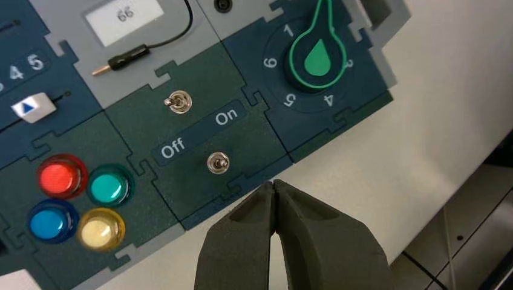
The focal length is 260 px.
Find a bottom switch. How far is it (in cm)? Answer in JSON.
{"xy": [218, 162], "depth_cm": 19.5}
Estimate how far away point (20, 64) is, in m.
0.175
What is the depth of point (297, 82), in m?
0.182
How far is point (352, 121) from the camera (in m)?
0.206
